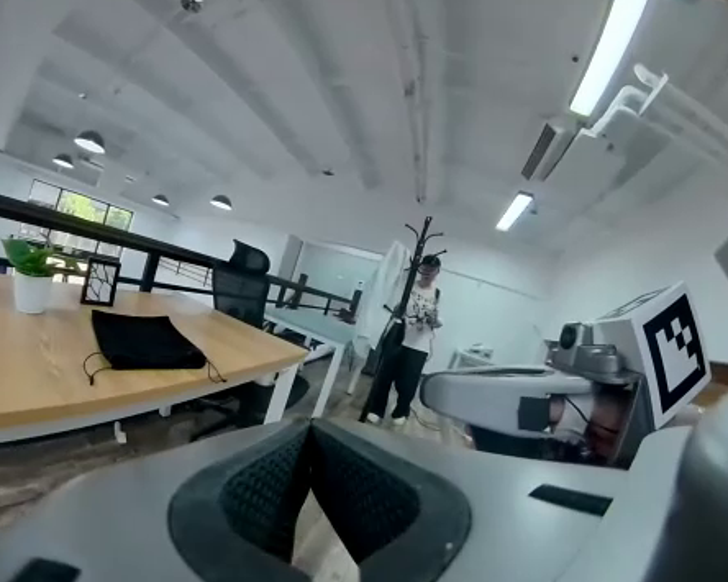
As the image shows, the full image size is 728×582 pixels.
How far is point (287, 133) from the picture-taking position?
4.055m

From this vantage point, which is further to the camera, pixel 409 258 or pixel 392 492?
pixel 409 258

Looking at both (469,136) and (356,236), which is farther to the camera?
(356,236)

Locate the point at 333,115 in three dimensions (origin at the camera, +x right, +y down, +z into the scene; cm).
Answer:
(-33.4, -257.0, 319.4)

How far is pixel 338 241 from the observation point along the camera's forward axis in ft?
17.306

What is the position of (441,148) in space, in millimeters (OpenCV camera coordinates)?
(1229, -2107, 3476)

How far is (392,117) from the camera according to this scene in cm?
317.7

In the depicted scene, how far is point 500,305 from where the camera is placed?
460.2 centimetres

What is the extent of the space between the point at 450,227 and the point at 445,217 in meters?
0.230

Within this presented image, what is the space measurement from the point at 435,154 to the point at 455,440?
3.773 meters

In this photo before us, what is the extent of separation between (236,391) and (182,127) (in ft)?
17.437

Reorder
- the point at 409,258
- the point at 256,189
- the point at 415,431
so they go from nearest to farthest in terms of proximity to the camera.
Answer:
the point at 409,258 < the point at 415,431 < the point at 256,189

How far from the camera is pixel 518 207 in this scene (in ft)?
10.248

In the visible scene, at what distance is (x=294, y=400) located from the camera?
120.9cm

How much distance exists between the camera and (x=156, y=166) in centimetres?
440.4

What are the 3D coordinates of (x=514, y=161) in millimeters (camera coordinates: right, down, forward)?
(2183, -1797, 3180)

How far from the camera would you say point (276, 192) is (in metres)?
5.541

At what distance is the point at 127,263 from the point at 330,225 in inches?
215.51

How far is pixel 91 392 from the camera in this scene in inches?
8.21

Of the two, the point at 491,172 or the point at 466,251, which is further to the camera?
the point at 466,251

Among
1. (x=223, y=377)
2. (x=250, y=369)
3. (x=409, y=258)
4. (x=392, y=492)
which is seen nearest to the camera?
(x=392, y=492)

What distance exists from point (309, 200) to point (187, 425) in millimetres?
5225

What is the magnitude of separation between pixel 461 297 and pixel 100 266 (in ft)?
16.540
